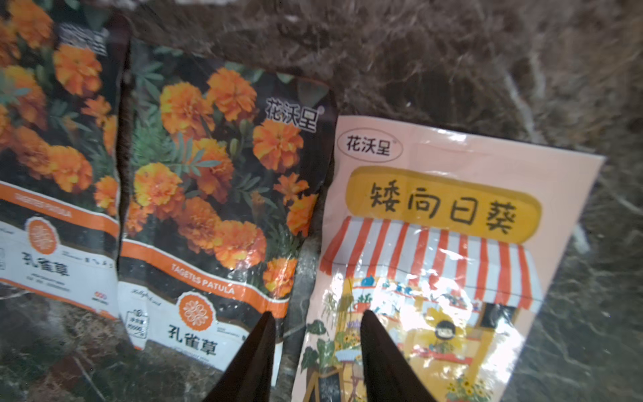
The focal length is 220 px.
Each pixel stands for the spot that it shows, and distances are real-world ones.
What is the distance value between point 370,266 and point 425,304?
35mm

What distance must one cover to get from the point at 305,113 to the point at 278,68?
2.5 cm

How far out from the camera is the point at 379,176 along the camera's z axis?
0.107 meters

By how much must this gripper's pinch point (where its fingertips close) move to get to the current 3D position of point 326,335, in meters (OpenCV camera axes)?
(0.006, 0.021, 0.027)

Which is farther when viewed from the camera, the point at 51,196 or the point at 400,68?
the point at 51,196

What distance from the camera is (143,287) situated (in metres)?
0.140

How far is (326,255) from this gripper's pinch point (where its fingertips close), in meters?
0.031

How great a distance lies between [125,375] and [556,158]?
0.950 feet

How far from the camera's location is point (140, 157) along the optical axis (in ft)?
0.406

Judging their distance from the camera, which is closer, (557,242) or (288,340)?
(557,242)

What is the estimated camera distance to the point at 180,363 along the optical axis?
6.15 inches

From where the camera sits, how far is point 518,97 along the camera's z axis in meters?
0.094

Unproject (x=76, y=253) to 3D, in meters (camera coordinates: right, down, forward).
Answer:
(-0.153, 0.035, 0.143)

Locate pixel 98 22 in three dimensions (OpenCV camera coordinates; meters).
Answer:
(-0.108, -0.080, 0.112)

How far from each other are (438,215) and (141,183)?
0.158 m

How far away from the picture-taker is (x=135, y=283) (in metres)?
0.141

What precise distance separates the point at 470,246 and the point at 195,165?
14.3 cm

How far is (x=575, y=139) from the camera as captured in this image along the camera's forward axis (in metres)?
0.094

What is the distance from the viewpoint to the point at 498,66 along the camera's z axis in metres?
0.093

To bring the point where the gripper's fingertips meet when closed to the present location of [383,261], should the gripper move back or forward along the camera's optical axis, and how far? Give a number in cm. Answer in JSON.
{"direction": "forward", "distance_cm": 1.8}

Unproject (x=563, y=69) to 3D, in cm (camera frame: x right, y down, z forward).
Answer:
(9.9, -4.7, 9.0)

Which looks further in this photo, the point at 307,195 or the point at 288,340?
the point at 288,340

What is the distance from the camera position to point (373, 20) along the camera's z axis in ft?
0.316

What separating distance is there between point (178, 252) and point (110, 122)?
75 millimetres

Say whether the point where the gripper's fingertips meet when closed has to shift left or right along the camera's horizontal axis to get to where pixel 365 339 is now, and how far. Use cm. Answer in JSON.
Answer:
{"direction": "right", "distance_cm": 1.9}
